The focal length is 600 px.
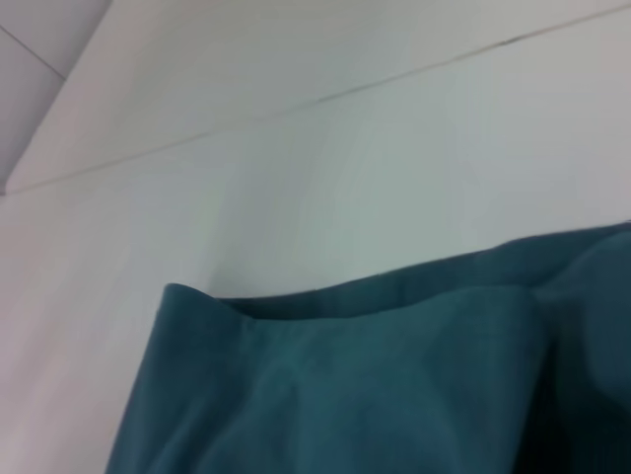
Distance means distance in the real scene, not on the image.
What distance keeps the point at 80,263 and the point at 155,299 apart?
0.14 meters

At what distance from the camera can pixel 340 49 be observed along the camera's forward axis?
0.47 meters

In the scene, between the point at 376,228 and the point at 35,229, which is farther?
the point at 35,229

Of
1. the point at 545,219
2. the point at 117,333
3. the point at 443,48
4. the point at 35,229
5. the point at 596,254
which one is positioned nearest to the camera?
the point at 596,254

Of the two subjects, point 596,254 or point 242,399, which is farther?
point 242,399

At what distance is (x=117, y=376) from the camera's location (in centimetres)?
41.3

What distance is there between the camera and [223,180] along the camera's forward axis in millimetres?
469

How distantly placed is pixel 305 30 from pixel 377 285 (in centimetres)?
29.5

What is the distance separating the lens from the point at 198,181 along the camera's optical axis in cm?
49.3

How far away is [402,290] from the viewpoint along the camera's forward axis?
0.986 feet

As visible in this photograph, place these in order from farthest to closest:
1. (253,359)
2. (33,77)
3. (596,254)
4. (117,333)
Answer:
(33,77)
(117,333)
(253,359)
(596,254)

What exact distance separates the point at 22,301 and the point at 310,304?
366 mm

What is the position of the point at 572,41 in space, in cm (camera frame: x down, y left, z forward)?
(-10.7, -13.5, 32.5)

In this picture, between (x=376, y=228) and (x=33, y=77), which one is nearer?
(x=376, y=228)

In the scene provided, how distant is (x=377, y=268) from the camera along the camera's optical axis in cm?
32.2

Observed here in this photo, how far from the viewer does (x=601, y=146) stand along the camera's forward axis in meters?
0.28

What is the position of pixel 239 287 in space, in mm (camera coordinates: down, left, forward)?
(31, 53, 385)

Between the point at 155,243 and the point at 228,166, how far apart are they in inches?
3.36

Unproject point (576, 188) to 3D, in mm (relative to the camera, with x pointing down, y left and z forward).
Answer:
(-24, -116, 275)

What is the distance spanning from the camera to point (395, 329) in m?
0.27

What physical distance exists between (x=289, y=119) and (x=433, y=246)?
0.644ft

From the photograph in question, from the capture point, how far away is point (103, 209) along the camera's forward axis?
22.67 inches

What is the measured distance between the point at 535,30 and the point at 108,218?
39.6 centimetres
